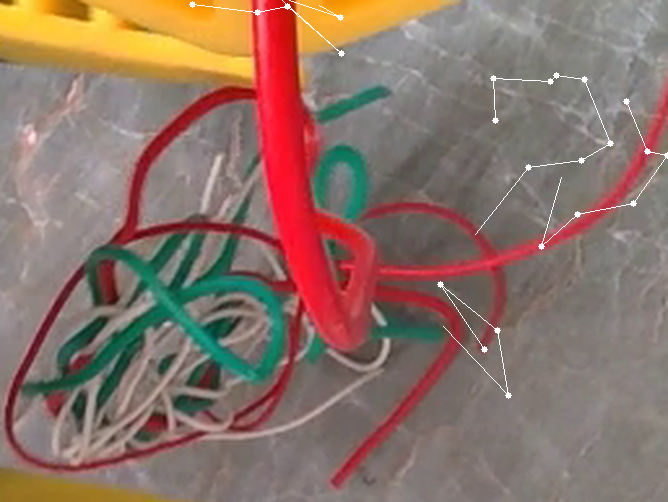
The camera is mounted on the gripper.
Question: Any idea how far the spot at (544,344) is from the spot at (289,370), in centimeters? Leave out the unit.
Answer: 7.8

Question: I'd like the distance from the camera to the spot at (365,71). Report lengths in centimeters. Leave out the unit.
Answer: 27.7

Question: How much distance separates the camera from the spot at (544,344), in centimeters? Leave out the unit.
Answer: 26.6

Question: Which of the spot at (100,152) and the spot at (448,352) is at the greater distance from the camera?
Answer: spot at (100,152)

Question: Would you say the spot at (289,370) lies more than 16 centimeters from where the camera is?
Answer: yes

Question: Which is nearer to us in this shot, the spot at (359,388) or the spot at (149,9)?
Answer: spot at (149,9)

